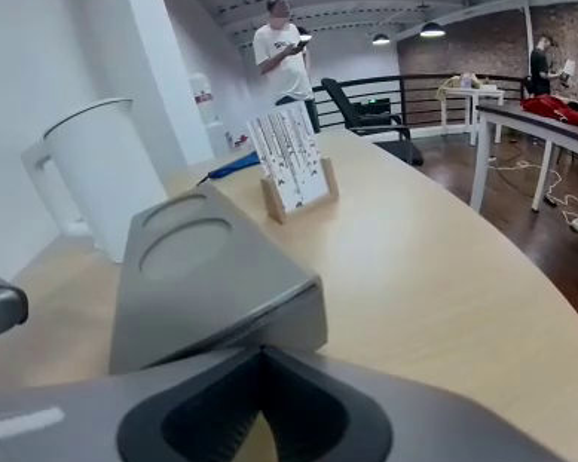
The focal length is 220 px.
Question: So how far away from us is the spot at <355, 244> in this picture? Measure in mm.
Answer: ~230 millimeters

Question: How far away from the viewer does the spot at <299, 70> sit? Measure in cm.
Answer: ~170.5 centimeters

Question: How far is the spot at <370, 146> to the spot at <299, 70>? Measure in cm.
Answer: ~167.4 centimeters

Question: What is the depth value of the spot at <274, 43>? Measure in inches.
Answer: ~61.1 inches

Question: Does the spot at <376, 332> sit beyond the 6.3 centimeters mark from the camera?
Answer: yes

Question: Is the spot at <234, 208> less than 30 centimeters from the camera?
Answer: yes

